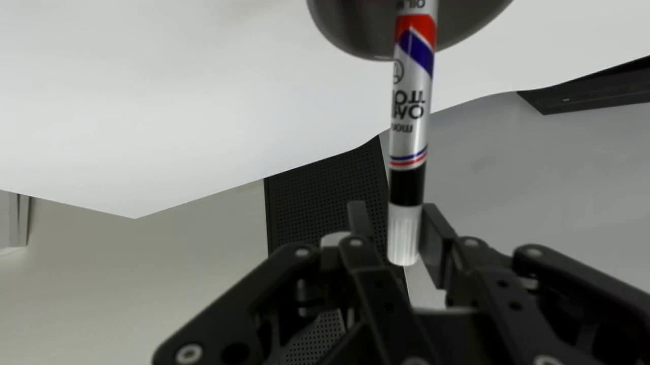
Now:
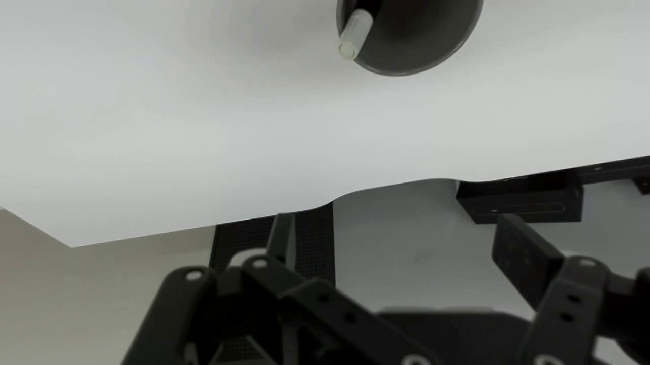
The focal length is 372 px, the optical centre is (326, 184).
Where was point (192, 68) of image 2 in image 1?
[174, 48]
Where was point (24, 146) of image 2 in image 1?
[50, 154]
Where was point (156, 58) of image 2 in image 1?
[131, 48]
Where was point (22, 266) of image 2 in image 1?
[109, 222]
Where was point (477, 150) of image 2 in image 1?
[543, 53]
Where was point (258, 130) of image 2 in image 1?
[271, 91]
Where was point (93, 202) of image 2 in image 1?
[136, 183]
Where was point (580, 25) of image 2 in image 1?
out of view
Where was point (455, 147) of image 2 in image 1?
[513, 56]
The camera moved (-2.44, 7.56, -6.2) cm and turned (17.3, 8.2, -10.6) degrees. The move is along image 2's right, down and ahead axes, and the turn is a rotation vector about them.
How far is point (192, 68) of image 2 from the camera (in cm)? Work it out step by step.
Match in image 1: (174, 48)
Lens distortion: small
Corrected for the turn = (174, 48) rotated by (-17.3, -8.2, 10.6) degrees = (140, 131)
Disparity in y = 131 − 68 = 63 px
Pixels from centre = 131 − 184 = -53 px
Depth = (focal length × move down − pixels from centre × move ahead) ÷ disparity = (372 × 7.56 − (-53) × (-6.2)) ÷ 63 = (2812.32 − 328.6) ÷ 63 = 2483.72 ÷ 63 = 39.4 cm
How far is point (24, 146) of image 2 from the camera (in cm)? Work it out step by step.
Match in image 1: (50, 154)
Lens distortion: small
Corrected for the turn = (50, 154) rotated by (-17.3, -8.2, 10.6) degrees = (-42, 208)
Disparity in x = -42 − 24 = -66 px
Pixels from centre = -42 − 326 = -368 px
Depth = (focal length × move right − pixels from centre × move ahead) ÷ disparity = (372 × (-2.44) − (-368) × (-6.2)) ÷ (-66) = (-907.68 − 2281.6) ÷ (-66) = -3189.28 ÷ (-66) = 48.3 cm
